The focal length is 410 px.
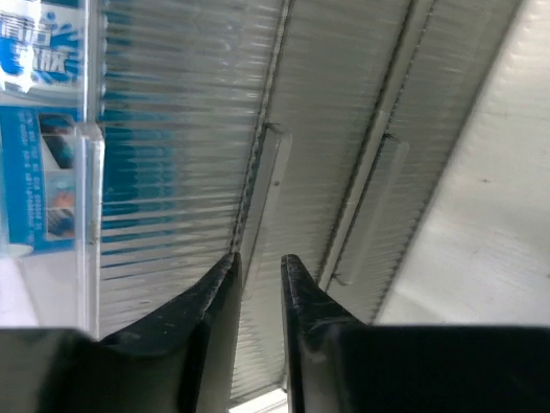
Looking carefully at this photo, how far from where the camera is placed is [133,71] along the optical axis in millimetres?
107

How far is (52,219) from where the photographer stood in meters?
0.160

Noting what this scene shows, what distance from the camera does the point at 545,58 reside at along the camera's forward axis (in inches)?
6.24

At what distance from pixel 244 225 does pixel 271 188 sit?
0.057ft

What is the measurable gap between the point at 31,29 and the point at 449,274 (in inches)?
8.50

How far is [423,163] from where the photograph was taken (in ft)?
0.612

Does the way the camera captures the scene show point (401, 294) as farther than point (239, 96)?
Yes

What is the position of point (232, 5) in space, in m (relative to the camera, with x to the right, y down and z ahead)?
(-0.012, -0.055, 0.114)

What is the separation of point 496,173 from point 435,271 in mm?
57

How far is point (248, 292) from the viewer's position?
17.0 cm

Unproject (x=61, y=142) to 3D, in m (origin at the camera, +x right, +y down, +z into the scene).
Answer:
(-0.082, -0.024, 0.158)

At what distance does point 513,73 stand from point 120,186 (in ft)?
0.522

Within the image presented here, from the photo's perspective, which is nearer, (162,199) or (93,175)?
(93,175)

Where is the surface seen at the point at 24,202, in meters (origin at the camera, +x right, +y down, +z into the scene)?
(-0.096, -0.002, 0.155)

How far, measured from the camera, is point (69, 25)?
0.558 ft

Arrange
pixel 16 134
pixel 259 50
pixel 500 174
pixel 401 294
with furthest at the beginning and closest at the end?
pixel 401 294 > pixel 500 174 > pixel 16 134 > pixel 259 50

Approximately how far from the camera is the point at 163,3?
4.10 inches

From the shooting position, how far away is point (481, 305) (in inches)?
7.39

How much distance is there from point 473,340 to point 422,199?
0.178 m

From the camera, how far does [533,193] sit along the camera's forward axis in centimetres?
16.6

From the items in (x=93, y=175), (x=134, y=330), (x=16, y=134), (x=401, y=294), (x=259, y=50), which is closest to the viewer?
(x=134, y=330)

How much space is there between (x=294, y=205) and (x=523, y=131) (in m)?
0.099

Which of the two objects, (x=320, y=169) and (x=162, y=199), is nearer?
(x=162, y=199)
